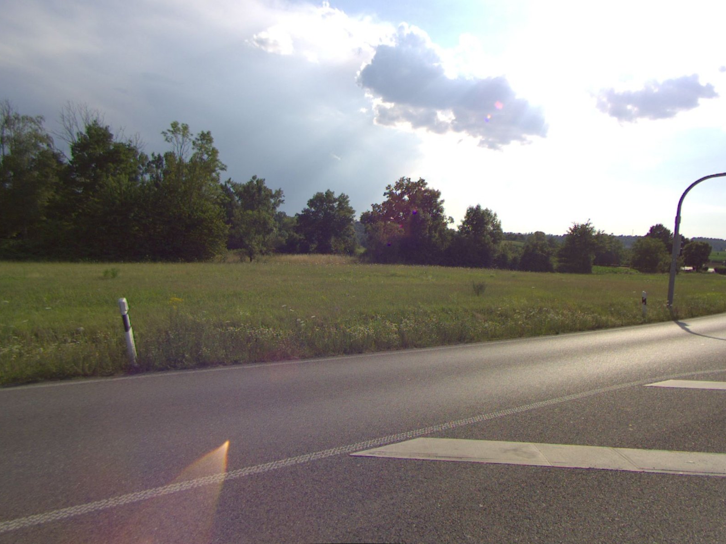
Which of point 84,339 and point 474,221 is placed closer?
point 84,339

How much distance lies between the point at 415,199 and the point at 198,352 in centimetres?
6493

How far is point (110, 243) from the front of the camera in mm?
39968

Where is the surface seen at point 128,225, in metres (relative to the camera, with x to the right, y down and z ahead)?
(-21.32, -4.08, 40.48)

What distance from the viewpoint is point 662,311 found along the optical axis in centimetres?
1753

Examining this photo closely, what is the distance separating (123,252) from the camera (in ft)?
134

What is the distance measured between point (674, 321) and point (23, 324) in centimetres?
1760

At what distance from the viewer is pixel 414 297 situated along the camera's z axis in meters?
13.8

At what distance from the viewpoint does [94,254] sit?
39.0 m

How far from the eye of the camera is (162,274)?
52.6 ft

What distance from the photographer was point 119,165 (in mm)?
46062

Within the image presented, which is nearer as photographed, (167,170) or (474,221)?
(167,170)

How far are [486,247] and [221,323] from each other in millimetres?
63126

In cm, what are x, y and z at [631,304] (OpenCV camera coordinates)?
(1099, 129, 1836)

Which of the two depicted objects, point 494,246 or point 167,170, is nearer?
point 167,170

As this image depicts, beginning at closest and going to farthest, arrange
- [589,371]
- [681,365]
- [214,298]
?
[589,371], [681,365], [214,298]

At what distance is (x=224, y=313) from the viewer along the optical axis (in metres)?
9.26

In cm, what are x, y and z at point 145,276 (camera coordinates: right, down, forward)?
(-729, 16, 1494)

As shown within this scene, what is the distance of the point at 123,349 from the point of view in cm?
683

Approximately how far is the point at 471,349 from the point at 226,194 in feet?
144

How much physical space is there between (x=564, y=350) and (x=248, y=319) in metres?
6.44

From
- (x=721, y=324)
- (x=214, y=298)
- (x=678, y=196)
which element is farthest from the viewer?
(x=678, y=196)

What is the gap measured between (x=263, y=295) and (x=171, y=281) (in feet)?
12.3
